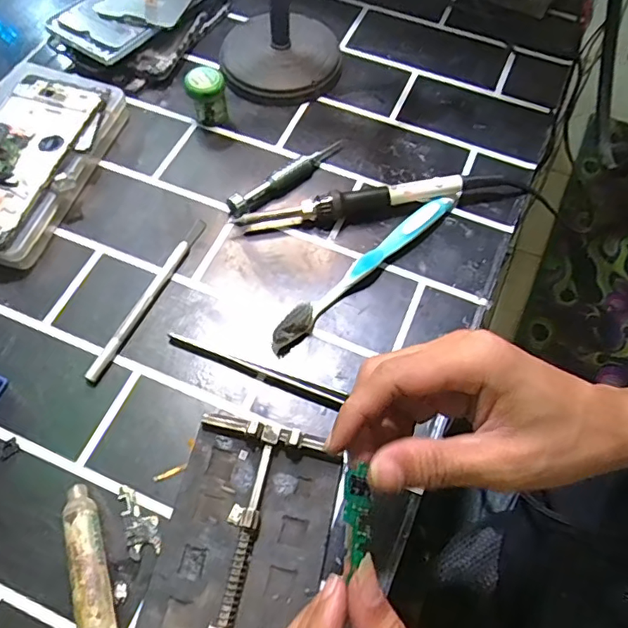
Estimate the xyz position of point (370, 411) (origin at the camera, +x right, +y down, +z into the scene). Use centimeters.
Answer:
(2.5, 4.3, 23.6)

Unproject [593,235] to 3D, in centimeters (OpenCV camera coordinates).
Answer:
(71.9, -20.2, 139.0)

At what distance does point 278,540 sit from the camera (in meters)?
0.303

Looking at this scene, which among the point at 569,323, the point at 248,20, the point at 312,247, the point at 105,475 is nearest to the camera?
the point at 105,475

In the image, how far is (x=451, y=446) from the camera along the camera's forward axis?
23.1 centimetres

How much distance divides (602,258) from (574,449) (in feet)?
4.275

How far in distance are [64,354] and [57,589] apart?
0.142m

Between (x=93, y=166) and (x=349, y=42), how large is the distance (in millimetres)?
259

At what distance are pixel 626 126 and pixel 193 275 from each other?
64.91 inches

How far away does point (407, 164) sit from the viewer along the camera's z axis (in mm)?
444

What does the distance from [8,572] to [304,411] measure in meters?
0.187

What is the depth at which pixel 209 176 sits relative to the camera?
0.442 m

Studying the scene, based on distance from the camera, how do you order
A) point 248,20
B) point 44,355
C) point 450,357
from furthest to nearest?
point 248,20 > point 44,355 > point 450,357

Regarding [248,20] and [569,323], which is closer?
[248,20]

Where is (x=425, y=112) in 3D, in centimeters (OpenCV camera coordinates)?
(9.9, -17.8, 47.8)

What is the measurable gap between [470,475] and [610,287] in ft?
4.194

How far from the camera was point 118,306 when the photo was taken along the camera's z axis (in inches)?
14.77

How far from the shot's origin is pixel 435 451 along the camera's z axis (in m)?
0.229

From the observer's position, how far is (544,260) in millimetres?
1331

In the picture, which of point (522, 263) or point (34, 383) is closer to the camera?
point (34, 383)

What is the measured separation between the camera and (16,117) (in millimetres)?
418

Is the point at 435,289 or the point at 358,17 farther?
the point at 358,17

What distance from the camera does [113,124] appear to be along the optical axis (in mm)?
436
